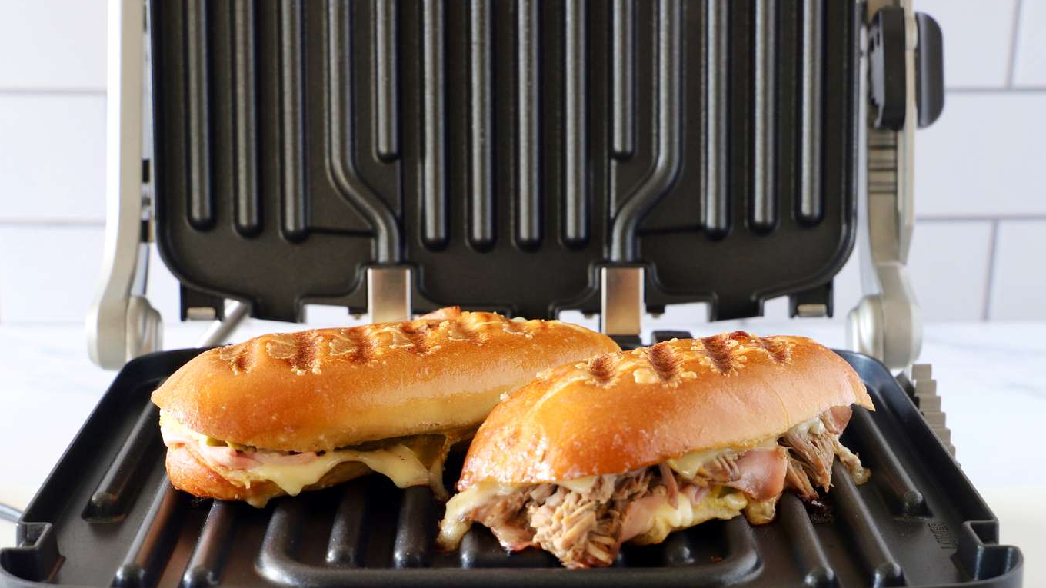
longest extent of the shredded pork located at (667,496): 5.5 inches
longest extent of the golden brown crust located at (366,379): 6.5 inches
camera-to-shredded pork located at (667,496) distance: 26.3 inches
